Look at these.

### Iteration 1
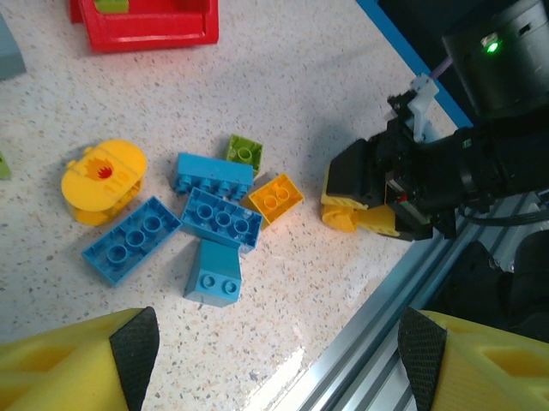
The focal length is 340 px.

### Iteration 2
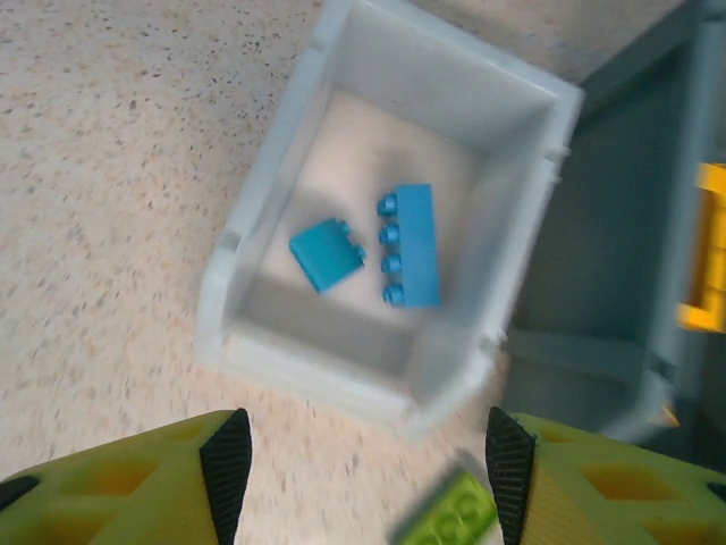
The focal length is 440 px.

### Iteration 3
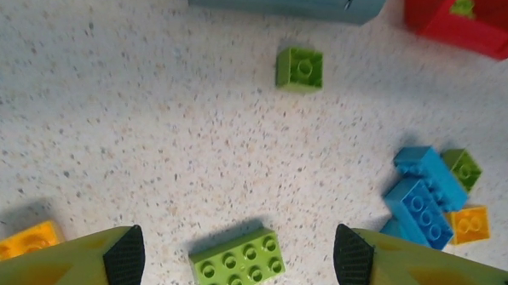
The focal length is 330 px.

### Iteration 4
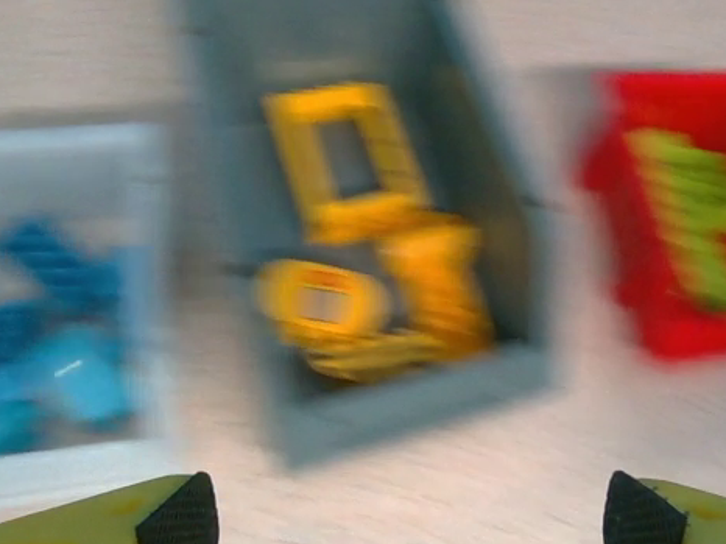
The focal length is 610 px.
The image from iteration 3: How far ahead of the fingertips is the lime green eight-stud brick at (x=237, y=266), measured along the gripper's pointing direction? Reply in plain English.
Measured along the approach axis, the fingertips are short of the lime green eight-stud brick at (x=237, y=266) by 93 mm.
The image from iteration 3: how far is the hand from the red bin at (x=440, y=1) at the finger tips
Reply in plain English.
The red bin at (x=440, y=1) sits 307 mm from the gripper's fingertips.
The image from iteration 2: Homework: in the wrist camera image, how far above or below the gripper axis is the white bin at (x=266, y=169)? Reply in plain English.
To line the gripper up with the white bin at (x=266, y=169) in its own frame, it must move 29 mm up.
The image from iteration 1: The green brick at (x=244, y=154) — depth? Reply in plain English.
The z-distance from the camera to the green brick at (x=244, y=154) is 308 mm.
